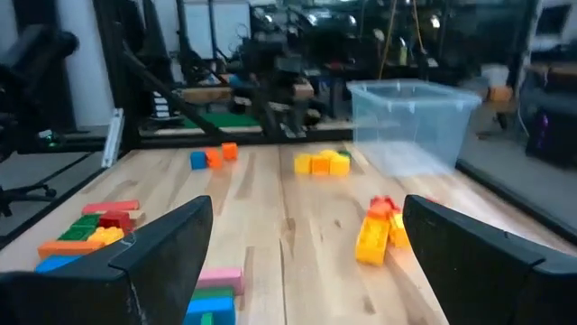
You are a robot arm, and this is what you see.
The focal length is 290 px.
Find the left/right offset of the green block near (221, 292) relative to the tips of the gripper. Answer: Left by 76 millimetres
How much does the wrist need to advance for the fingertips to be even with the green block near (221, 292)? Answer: Roughly 128 millimetres
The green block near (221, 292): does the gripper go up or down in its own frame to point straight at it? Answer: Down
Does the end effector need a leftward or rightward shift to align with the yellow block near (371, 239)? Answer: Right
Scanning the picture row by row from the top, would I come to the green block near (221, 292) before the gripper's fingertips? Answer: No
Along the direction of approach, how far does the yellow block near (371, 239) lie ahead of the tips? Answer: Roughly 200 millimetres
